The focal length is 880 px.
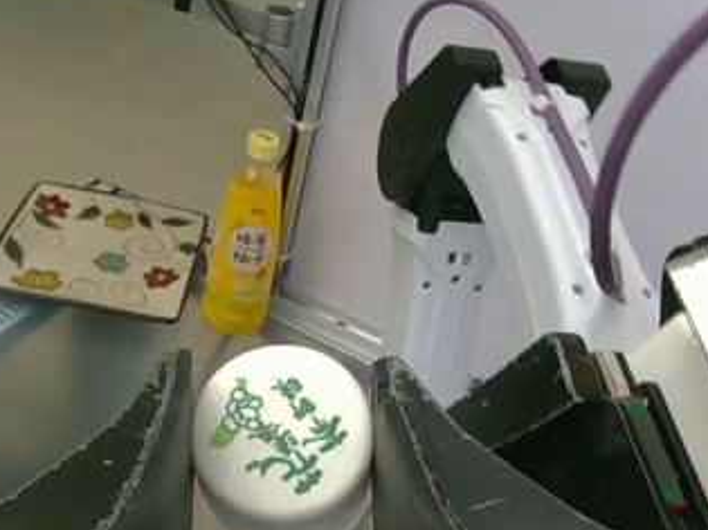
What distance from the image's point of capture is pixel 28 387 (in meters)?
0.80

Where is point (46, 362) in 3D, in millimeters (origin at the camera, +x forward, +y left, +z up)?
(827, 296, -94)

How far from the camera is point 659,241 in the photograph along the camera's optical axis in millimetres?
799

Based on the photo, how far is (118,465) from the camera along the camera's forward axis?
0.09m

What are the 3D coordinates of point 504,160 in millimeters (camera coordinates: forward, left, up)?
(438, -73, 51)

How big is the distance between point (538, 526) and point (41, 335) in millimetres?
843

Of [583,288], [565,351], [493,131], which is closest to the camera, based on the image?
[565,351]

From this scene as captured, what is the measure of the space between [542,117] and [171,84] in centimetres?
63.2

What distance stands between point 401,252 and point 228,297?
14.65 inches

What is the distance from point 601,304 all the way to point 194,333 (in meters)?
0.59

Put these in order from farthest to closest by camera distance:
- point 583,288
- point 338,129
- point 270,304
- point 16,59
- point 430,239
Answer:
point 16,59, point 270,304, point 338,129, point 430,239, point 583,288

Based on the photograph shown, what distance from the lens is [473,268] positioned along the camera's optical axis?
0.56m

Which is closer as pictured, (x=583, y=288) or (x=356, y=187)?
(x=583, y=288)

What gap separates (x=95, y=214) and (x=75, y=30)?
0.780 feet

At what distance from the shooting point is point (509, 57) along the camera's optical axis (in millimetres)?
765

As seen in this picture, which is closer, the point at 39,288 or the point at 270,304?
the point at 39,288

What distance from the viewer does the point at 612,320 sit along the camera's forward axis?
0.38m

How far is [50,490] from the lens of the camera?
3.41 inches

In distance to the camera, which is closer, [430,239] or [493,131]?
[493,131]

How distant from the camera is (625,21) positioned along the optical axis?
0.72m

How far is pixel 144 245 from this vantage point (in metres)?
0.99

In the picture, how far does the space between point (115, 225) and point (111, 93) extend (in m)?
0.17

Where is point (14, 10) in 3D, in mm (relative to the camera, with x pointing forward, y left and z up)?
(1133, 449, 338)
